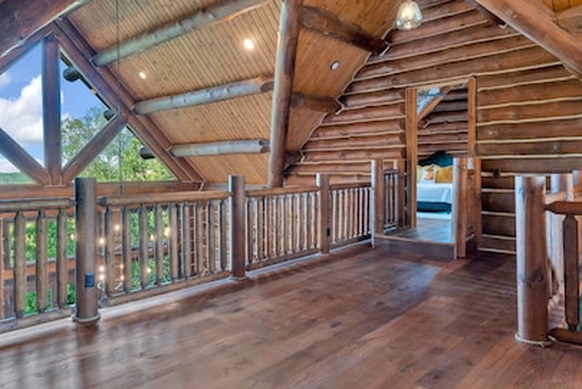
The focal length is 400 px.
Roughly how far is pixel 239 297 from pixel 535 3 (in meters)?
4.21

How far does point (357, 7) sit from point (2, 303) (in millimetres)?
5866

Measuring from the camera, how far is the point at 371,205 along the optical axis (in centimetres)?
600

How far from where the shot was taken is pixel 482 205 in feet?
19.8

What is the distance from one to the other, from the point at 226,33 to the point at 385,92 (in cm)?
286

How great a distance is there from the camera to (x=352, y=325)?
2907 mm

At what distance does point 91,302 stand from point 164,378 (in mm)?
1086

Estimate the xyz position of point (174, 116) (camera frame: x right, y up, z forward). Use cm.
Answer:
(-257, 170, 854)

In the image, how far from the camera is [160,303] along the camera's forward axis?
3253 millimetres

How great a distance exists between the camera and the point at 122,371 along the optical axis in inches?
84.3

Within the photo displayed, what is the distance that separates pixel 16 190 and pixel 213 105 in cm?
410

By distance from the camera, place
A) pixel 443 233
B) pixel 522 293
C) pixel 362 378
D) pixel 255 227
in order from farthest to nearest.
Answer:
pixel 443 233, pixel 255 227, pixel 522 293, pixel 362 378

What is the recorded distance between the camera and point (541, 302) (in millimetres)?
2692

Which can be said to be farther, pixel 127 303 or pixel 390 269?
pixel 390 269

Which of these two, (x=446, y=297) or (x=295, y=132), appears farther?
(x=295, y=132)

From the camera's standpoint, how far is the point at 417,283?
4.04 meters

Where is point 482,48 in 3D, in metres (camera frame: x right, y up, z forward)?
(2.69, 2.10, 5.97)

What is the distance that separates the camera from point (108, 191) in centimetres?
852

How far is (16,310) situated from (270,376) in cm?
173

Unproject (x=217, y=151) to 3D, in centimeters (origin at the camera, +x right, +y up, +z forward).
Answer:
(-162, 94, 858)

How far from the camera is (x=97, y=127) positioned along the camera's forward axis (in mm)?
8559

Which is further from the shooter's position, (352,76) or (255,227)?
(352,76)

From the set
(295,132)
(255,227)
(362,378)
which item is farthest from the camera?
(295,132)
